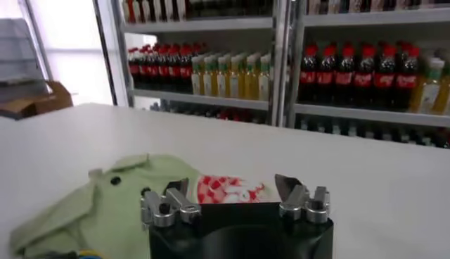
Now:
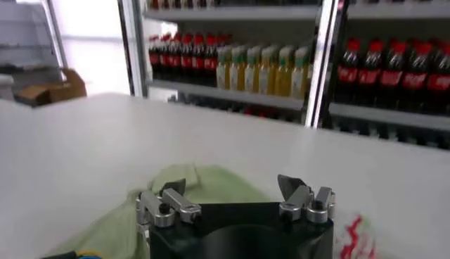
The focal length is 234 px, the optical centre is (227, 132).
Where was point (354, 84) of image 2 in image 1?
[313, 85]
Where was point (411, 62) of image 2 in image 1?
[359, 63]
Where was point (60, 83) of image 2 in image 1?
[45, 95]
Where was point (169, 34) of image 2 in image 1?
[147, 46]
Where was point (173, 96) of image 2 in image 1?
[155, 104]
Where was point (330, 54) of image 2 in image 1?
[288, 59]
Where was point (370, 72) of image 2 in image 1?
[325, 73]
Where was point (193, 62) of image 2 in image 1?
[169, 71]
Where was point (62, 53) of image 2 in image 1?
[47, 66]
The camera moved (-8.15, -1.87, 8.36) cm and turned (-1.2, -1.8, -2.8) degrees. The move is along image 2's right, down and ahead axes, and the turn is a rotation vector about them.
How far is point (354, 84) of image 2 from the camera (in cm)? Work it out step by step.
Match in image 1: (313, 85)
Lens distortion: small
Without the rotation = (313, 85) rotated by (1.2, 1.8, 2.8) degrees = (324, 84)
Parallax in x = 324 - 354 = -30 px
Pixels from centre = 324 - 227 = 97 px
Depth = (focal length * move right - pixels from centre * move ahead) / parallax = (234 * (-8.15) - 97 * 8.36) / (-30) = (-1907.1 - 810.92) / (-30) = -2718.02 / (-30) = 90.6 cm
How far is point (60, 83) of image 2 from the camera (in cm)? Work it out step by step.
Match in image 1: (45, 95)
Lens distortion: small
Without the rotation = (45, 95) rotated by (1.2, 1.8, 2.8) degrees = (58, 82)
Parallax in x = 58 - 60 = -2 px, too small to triangulate
Depth by eye ~ 258.7 cm
